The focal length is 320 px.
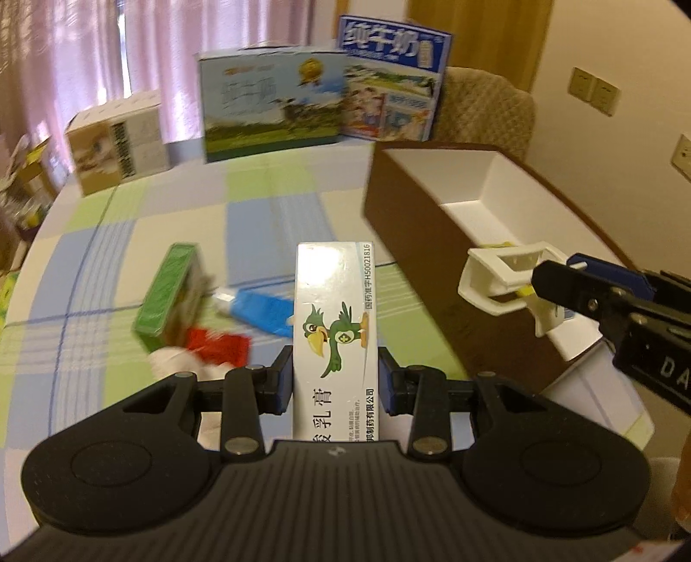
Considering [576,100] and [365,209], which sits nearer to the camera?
[365,209]

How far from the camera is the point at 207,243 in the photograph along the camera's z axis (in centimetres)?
38.7

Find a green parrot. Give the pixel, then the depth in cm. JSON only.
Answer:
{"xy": [335, 329], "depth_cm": 13.7}

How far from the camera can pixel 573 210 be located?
35.3cm

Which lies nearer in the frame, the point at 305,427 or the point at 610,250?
the point at 305,427

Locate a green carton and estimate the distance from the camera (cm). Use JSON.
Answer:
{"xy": [166, 296], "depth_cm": 25.8}

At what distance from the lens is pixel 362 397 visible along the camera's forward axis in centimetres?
12.7

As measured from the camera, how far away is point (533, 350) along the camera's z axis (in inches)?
8.09

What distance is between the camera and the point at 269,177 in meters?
0.51

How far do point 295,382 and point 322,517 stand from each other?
0.09 metres

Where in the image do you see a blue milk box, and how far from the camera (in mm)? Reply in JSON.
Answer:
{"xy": [391, 78], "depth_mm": 547}

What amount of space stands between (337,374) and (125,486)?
0.10 metres

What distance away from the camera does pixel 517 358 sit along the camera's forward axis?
22.3 centimetres

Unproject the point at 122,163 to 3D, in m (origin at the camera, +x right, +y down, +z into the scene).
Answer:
(-0.369, -0.191, 0.440)

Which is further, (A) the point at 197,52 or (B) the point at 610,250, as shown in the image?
(A) the point at 197,52

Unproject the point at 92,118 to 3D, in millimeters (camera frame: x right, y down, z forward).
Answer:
(-417, -265, 378)

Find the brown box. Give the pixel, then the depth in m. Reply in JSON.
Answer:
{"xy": [432, 242], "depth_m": 0.311}

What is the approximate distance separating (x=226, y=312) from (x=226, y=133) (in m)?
0.36

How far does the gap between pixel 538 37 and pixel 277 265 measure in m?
0.99

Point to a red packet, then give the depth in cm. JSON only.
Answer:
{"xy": [216, 346], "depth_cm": 26.8}

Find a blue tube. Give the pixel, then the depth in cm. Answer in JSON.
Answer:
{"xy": [259, 309], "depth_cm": 31.0}

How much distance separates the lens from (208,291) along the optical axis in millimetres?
336

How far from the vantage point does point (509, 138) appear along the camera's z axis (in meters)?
0.80
